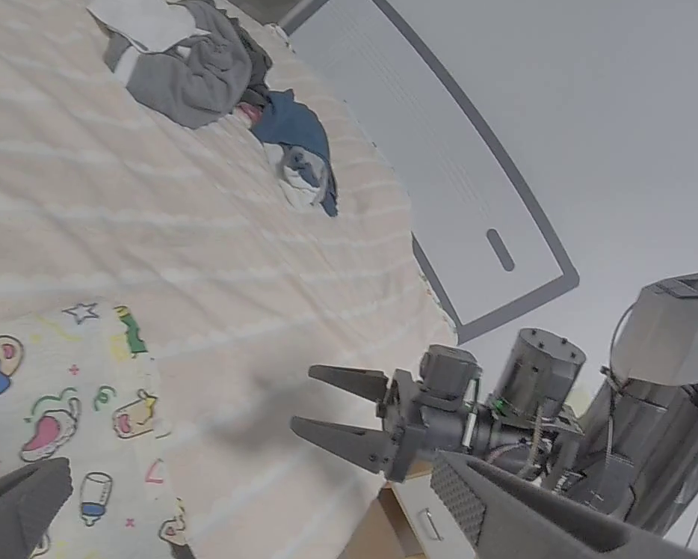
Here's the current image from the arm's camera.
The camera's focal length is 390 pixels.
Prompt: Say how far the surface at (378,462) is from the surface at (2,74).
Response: Roughly 20.8in in a straight line.

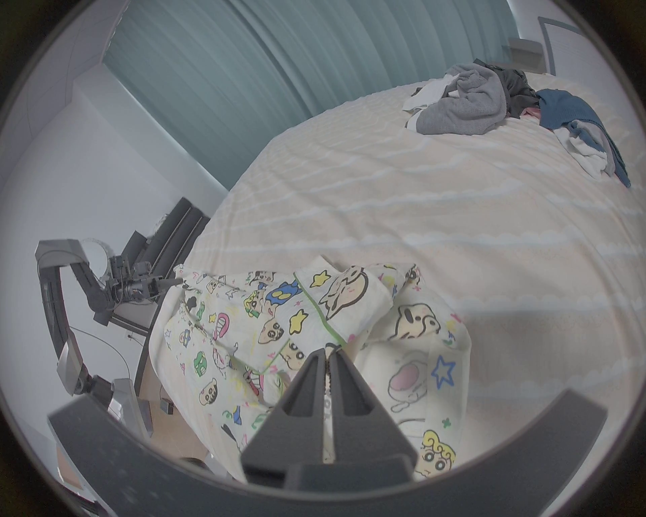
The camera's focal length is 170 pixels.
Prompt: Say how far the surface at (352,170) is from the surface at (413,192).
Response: Roughly 6.1in in a straight line.

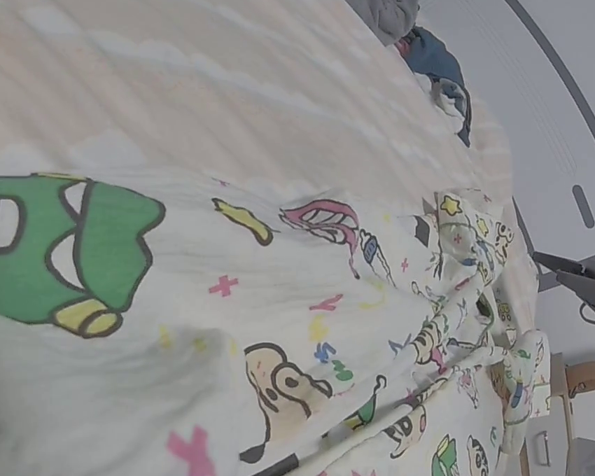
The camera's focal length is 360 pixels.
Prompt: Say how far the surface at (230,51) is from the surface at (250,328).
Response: Roughly 7.0in in a straight line.

